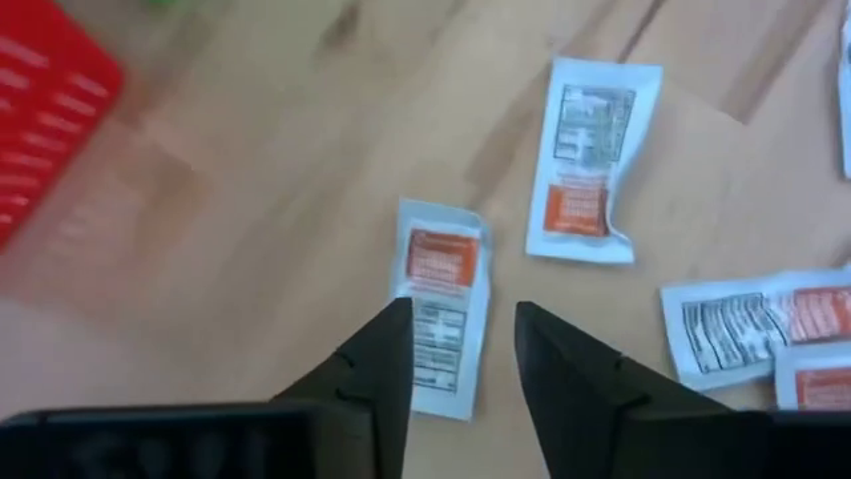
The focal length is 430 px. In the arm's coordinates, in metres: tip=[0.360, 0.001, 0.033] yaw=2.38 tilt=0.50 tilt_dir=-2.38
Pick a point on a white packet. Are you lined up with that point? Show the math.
White packet: at (604, 93)
Where the gripper would land: (459, 316)
Gap right in the image ≈ 0.046 m
Gap up in the image ≈ 0.070 m
Image right, in the arm's axes = (cos(yaw), sin(yaw)) = (cos(2.38), sin(2.38)) = (-0.724, 0.690)
Image up, in the arm's axes = (-sin(yaw), cos(yaw)) = (-0.690, -0.724)
Move = gap right · image right + gap up · image up = 0.046 · (-0.724, 0.690) + 0.070 · (-0.690, -0.724) = (-0.082, -0.019) m
Goal = tip + move = (0.360, 0.001) + (-0.082, -0.019) = (0.278, -0.018) m
Length of the move = √((-0.082)² + (-0.019)²) = 0.084 m
Lined up (within 0.02 m)? 0.084 ≥ 0.02, so no
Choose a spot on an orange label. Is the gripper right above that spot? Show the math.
Orange label: at (442, 253)
Where the gripper would land: (459, 316)
Gap right in the image ≈ -0.005 m
Gap up in the image ≈ 0.020 m
Image right, in the arm's axes = (cos(yaw), sin(yaw)) = (cos(2.38), sin(2.38)) = (-0.724, 0.690)
Image up, in the arm's axes = (-sin(yaw), cos(yaw)) = (-0.690, -0.724)
Move = gap right · image right + gap up · image up = -0.005 · (-0.724, 0.690) + 0.020 · (-0.690, -0.724) = (-0.010, -0.018) m
Goal = tip + move = (0.360, 0.001) + (-0.010, -0.018) = (0.350, -0.017) m
Length of the move = √((-0.010)² + (-0.018)²) = 0.021 m
Lined up (within 0.02 m)? 0.021 ≥ 0.02, so no
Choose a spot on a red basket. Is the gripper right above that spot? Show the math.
Red basket: at (60, 75)
Where the gripper would land: (459, 316)
Gap right in the image ≈ -0.113 m
Gap up in the image ≈ 0.068 m
Image right, in the arm's axes = (cos(yaw), sin(yaw)) = (cos(2.38), sin(2.38)) = (-0.724, 0.690)
Image up, in the arm's axes = (-sin(yaw), cos(yaw)) = (-0.690, -0.724)
Move = gap right · image right + gap up · image up = -0.113 · (-0.724, 0.690) + 0.068 · (-0.690, -0.724) = (0.035, -0.127) m
Goal = tip + move = (0.360, 0.001) + (0.035, -0.127) = (0.395, -0.126) m
Length of the move = √(0.035² + (-0.127)²) = 0.132 m
Lined up (within 0.02 m)? 0.132 ≥ 0.02, so no
